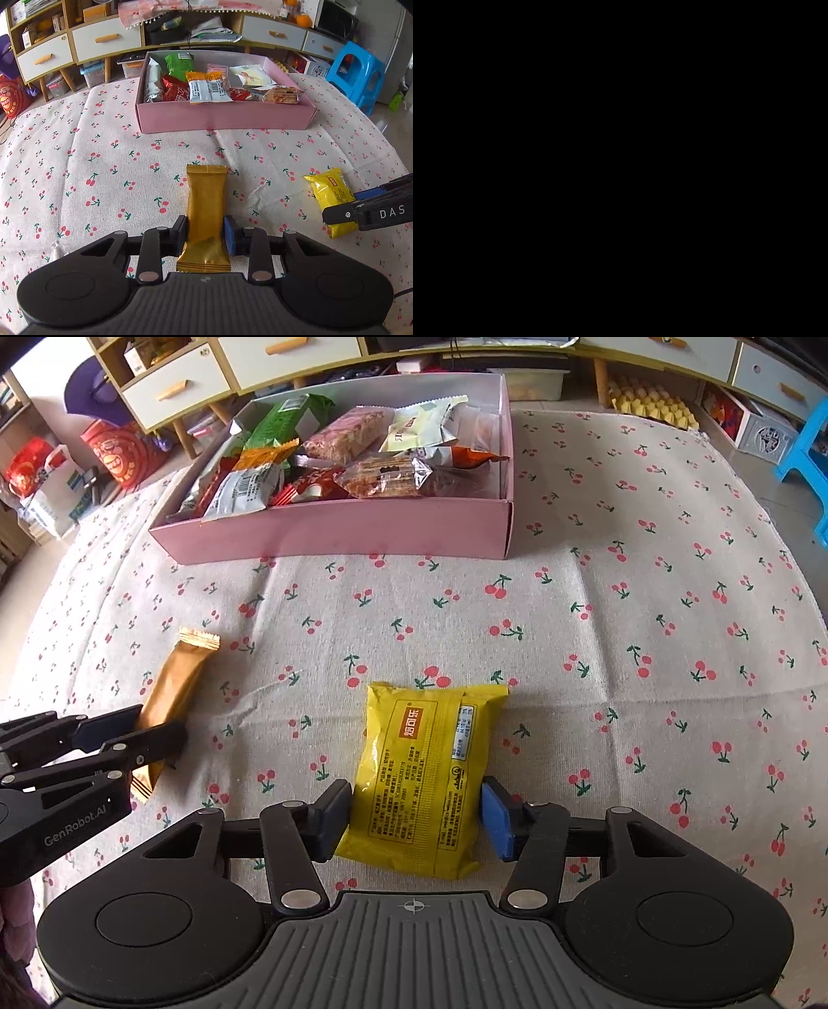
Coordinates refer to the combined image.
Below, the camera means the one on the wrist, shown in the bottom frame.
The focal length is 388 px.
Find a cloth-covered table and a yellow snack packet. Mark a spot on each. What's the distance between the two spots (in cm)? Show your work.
Cloth-covered table: pixel (621, 648), depth: about 18.2 cm
Yellow snack packet: pixel (421, 777), depth: about 13.5 cm
Gap in the image plane: about 11.8 cm
Depth gap = 18.2 - 13.5 = 4.7 cm
Distance = sqrt(gap in the image plane^2 + depth gap^2) = sqrt(11.8^2 + 4.7^2) = 12.7 cm
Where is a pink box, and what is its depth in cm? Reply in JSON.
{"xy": [336, 535], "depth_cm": 21.5}
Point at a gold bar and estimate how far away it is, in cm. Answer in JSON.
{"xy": [176, 683], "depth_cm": 19.2}
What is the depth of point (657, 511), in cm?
21.6
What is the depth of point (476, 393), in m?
0.263
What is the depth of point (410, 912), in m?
0.054
